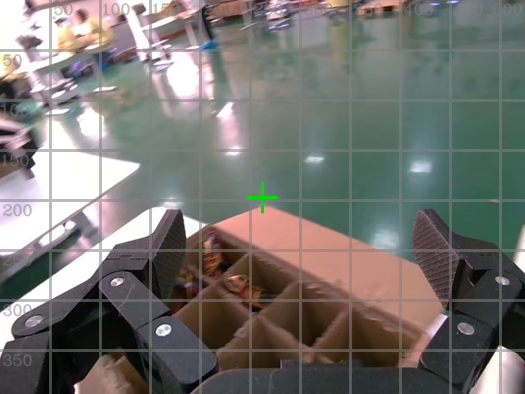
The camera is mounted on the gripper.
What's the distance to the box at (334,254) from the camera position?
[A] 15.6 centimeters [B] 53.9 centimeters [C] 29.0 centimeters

[B]

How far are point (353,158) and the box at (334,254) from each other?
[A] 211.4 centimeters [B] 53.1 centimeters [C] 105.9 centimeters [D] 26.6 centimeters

[A]

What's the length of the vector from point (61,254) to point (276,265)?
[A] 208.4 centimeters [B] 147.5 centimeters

[A]

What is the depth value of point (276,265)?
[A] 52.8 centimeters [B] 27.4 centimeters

[A]

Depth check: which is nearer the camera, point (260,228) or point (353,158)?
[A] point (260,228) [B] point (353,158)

[A]

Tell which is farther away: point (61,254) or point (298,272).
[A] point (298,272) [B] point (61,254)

[B]

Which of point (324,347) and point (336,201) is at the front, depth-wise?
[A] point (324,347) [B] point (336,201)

[A]

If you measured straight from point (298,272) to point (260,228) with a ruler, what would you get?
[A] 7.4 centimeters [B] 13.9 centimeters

[B]

